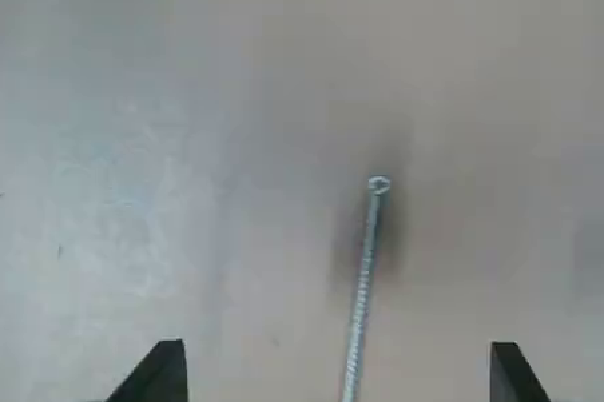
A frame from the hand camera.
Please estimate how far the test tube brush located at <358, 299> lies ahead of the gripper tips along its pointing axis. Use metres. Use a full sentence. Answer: In the pointing direction, the distance still to close between the jaws and the test tube brush located at <358, 299> is 0.038 metres.
